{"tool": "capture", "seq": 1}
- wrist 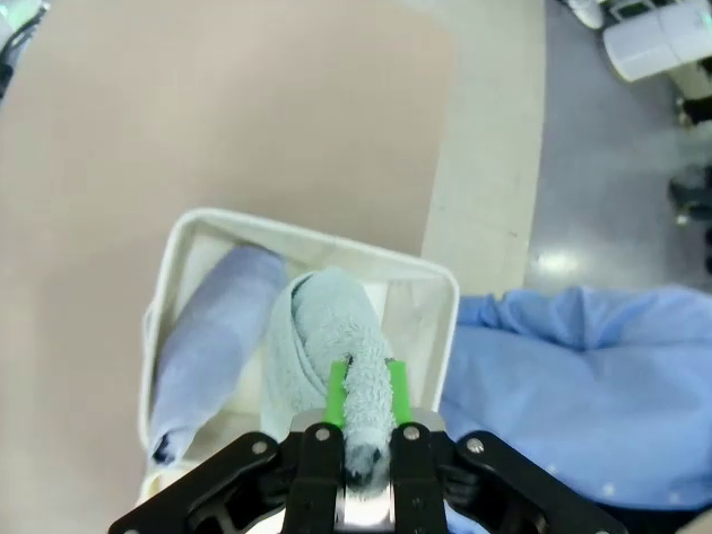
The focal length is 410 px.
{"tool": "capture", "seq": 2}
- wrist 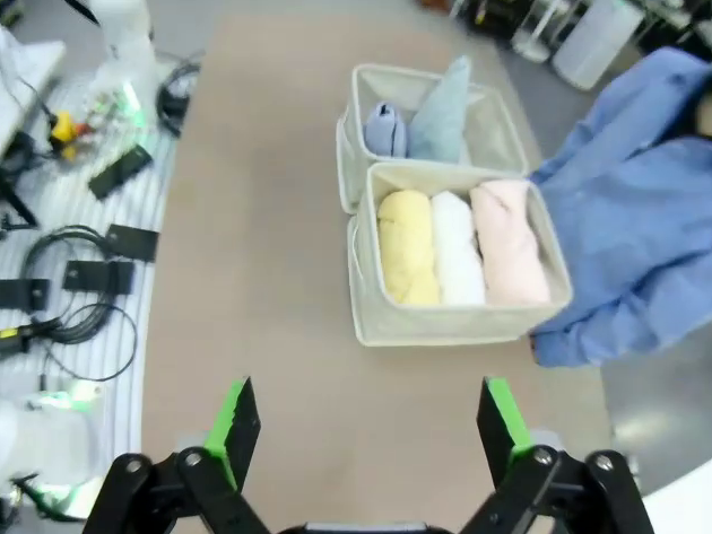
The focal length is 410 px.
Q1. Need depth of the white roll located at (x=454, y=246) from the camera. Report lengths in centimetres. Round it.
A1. around 59 centimetres

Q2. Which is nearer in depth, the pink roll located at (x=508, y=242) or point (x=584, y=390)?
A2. the pink roll located at (x=508, y=242)

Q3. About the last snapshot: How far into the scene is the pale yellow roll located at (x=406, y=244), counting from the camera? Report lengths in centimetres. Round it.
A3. around 58 centimetres

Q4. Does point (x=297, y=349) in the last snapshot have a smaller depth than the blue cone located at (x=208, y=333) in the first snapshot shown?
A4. no

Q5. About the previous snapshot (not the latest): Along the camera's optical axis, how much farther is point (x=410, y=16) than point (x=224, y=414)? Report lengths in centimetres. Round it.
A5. around 11 centimetres

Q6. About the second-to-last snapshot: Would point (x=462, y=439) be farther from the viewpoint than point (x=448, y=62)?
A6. no

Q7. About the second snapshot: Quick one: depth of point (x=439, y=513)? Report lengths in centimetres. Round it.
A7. around 49 centimetres

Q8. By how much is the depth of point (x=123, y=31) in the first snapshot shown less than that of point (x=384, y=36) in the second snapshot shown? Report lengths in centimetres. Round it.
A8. 53 centimetres

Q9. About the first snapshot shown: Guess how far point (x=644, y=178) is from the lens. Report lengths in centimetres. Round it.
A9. around 228 centimetres

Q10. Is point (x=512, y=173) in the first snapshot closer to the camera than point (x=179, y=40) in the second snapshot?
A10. yes

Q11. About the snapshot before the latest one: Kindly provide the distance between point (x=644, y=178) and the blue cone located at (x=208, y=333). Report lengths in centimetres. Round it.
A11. around 294 centimetres

